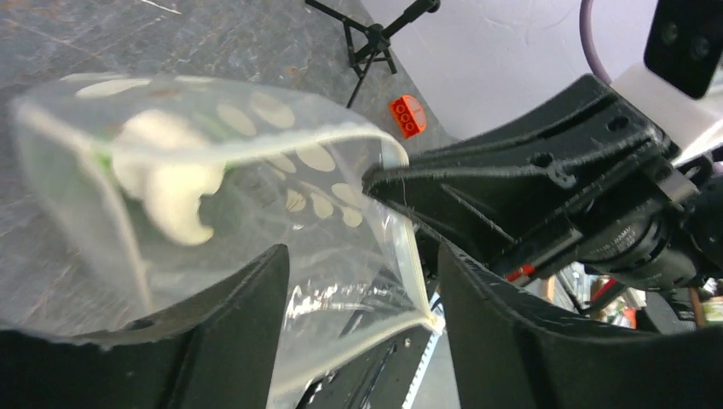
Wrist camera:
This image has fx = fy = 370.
From the viewpoint of this photo, the point at (176, 367) is 6.1 cm away.
Seen from the camera, of the point at (396, 178) and the point at (446, 66) the further one is the point at (446, 66).
The segment joining the point at (517, 26) and the point at (176, 367) has a length of 66.8 cm.
The 3D distance between the point at (396, 178) and the point at (592, 330) comes to 11.7 cm.
